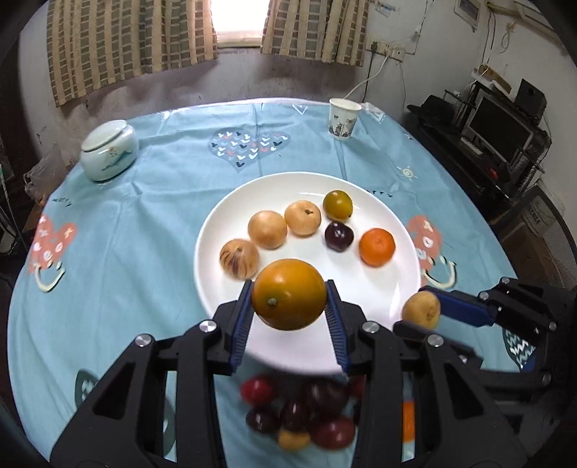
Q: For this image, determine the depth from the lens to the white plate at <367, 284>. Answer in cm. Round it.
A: 24 cm.
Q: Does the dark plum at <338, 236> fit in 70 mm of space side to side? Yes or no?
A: Yes.
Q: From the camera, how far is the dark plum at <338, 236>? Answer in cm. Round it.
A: 25 cm.
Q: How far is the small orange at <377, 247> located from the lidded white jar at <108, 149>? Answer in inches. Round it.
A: 18 in.
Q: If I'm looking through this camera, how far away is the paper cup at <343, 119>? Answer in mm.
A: 419 mm.
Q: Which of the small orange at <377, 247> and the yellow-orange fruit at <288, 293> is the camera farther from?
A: The small orange.
